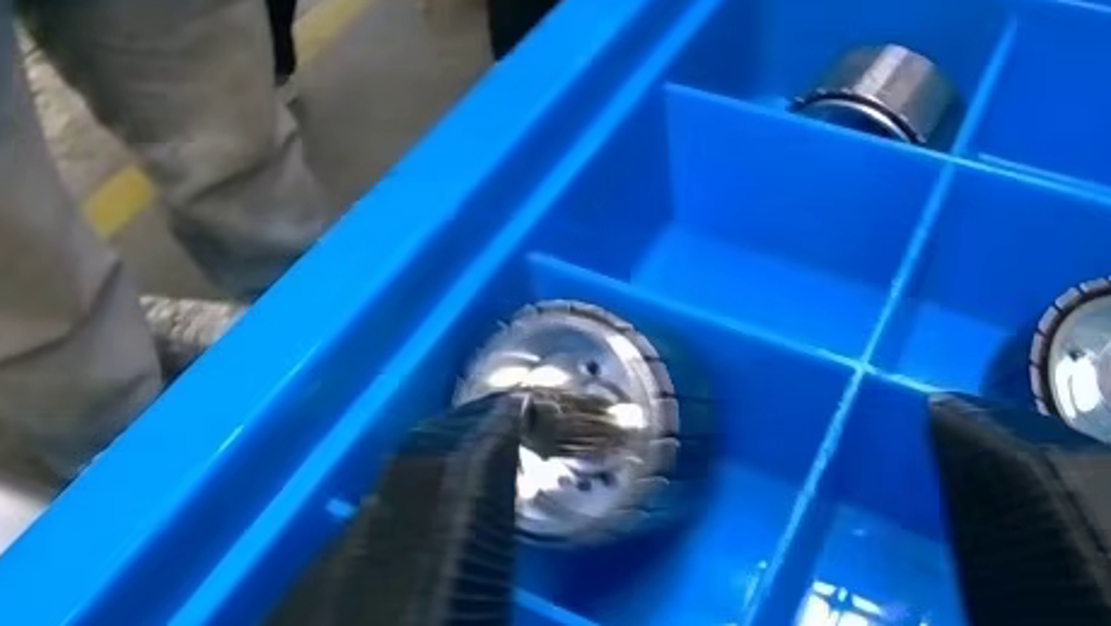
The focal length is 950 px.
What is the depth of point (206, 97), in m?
0.811
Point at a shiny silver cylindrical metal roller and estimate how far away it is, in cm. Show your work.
Location: (885, 93)
Opposite edges: (826, 73), (952, 108)
Apparent size = √((952 - 826)² + (108 - 73)²) = 131 px
Real size ≈ 2.5 cm
Depth = focal length · real size / apparent size = 950 · 2.5 / 131 = 18.1 cm
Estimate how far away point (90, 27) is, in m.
0.706
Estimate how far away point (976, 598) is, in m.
0.088
